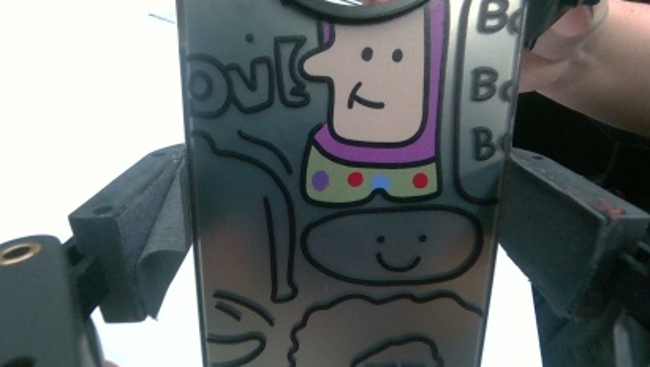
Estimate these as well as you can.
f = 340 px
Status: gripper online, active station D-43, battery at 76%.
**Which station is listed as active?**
Station D-43

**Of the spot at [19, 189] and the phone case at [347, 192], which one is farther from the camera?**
the spot at [19, 189]

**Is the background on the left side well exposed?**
No, it is so bright that it is almost completely white.

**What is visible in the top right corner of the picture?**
Part of a person's hand or arm is visible there.

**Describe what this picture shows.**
A flat, dark panel with cartoon drawings on it, including a colored face with a purple hood, is between two dark gripper jaws against a bright background.

